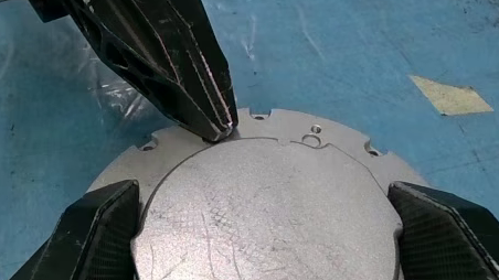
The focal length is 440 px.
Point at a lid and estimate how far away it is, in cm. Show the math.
Location: (269, 248)
Opposite edges: (142, 233), (395, 267)
Apparent span = sqrt((395 - 142)^2 + (267 - 233)^2) = 255 px
Real span ≈ 5.0 cm
Depth = focal length * real span / apparent span = 440 * 5.0 / 255 = 8.6 cm
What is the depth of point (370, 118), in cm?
18.6
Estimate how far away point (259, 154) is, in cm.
10.3
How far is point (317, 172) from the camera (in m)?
0.099
